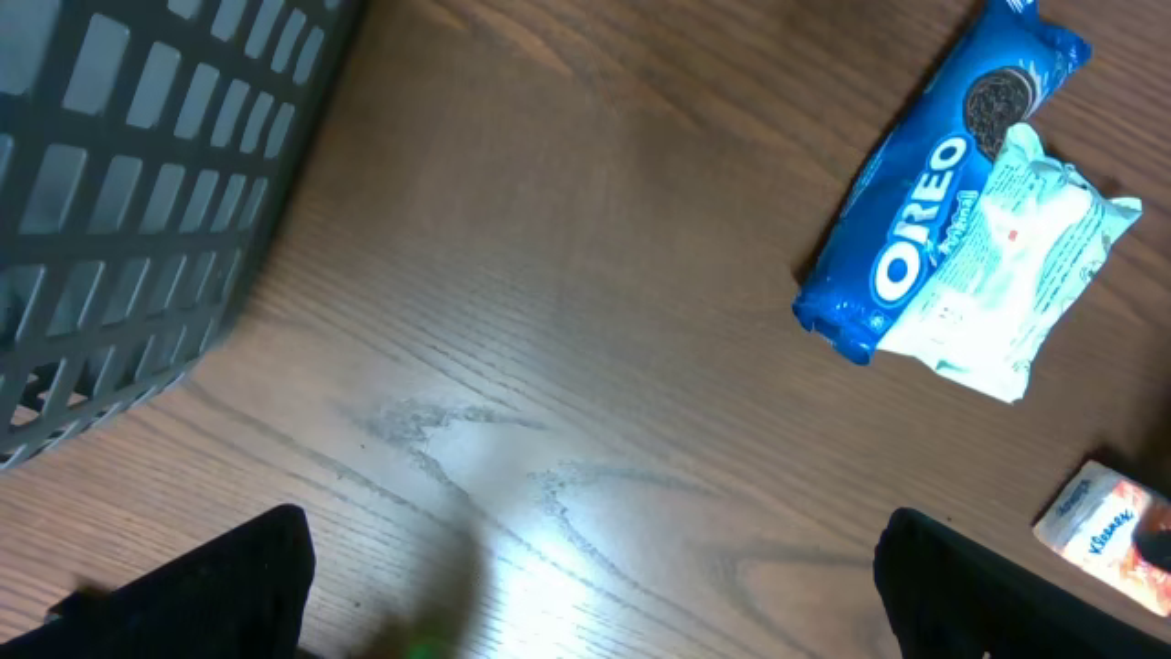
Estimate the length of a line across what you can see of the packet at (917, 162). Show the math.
Physical size ≈ 5.2 cm
Edge pixels: (886, 141), (975, 203)
Apparent size = √((975 - 886)² + (203 - 141)²) = 108 px
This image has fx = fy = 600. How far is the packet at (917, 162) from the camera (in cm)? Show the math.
Depth = focal length × physical size / apparent size = 600 × 5.2 / 108 = 28.9 cm
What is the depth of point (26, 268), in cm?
16.3
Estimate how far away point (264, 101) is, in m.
0.243
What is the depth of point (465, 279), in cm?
32.9
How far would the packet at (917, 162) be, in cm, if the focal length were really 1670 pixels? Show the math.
Depth = focal length × physical size / apparent size = 1670 × 5.2 / 108 = 80.4 cm
